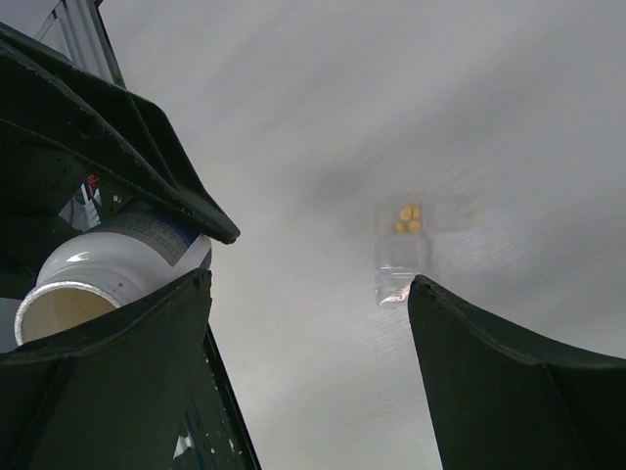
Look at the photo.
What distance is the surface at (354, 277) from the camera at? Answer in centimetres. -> Roughly 34.4 centimetres.
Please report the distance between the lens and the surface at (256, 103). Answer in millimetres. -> The surface at (256, 103) sits about 414 millimetres away.
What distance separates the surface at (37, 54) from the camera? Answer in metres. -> 0.127 metres or so.
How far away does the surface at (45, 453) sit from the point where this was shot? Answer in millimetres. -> The depth is 65 millimetres.
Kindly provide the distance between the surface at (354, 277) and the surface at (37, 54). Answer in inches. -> I'd say 10.7 inches.
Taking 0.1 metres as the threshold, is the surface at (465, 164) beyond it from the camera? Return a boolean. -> True
